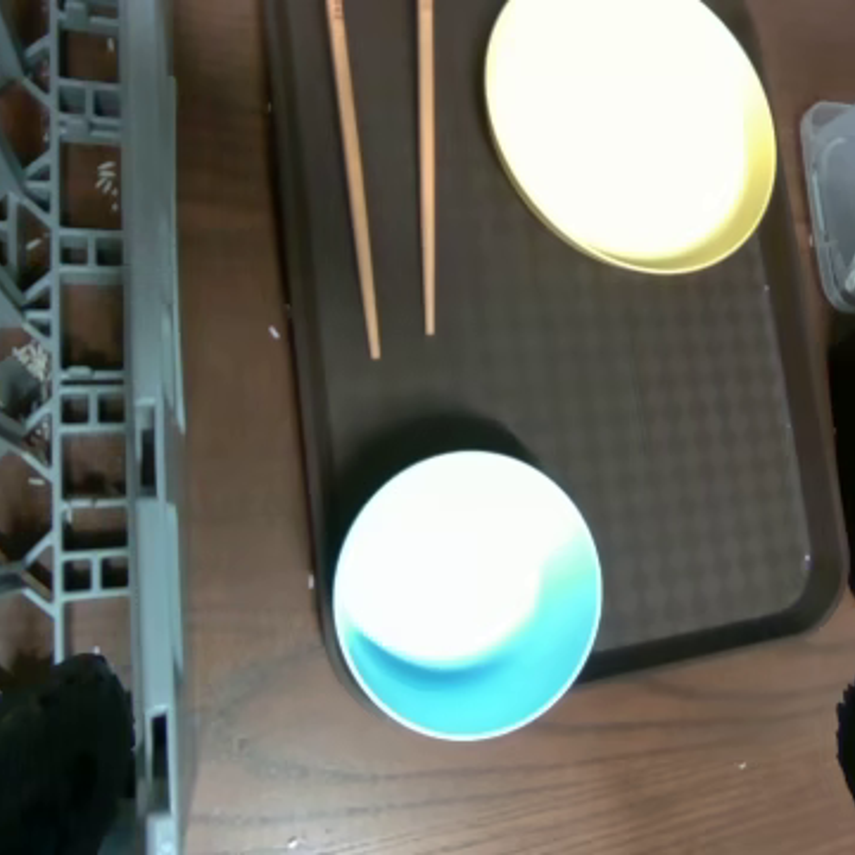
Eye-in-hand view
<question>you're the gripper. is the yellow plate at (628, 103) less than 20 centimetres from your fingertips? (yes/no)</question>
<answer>no</answer>
